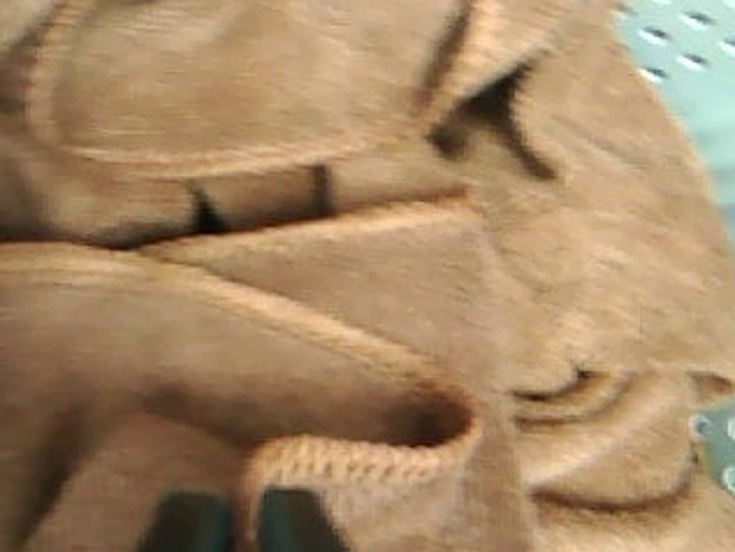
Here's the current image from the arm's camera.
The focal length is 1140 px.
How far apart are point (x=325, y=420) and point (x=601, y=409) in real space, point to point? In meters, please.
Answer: 0.062 m
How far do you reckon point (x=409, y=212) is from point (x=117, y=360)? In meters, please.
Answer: 0.053 m
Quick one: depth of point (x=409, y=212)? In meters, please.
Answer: 0.180 m
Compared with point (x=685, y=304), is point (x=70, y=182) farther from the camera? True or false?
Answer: false
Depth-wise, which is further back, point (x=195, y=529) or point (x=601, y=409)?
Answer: point (x=601, y=409)
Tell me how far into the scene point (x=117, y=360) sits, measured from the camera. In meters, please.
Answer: 0.152 m
